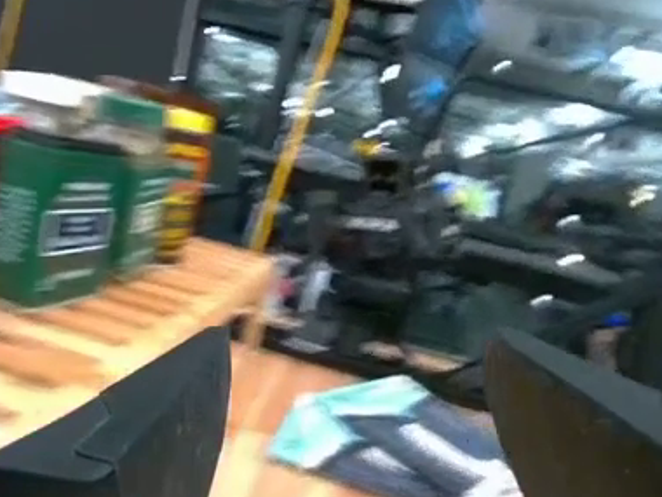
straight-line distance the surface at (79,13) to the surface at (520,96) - 2.86 metres
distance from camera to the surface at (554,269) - 1.23 metres
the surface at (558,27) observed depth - 3.79 metres
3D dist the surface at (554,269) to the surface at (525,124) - 2.89 metres
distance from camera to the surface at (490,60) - 3.88 metres
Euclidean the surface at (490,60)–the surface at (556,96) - 0.50 metres
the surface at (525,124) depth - 3.86 metres
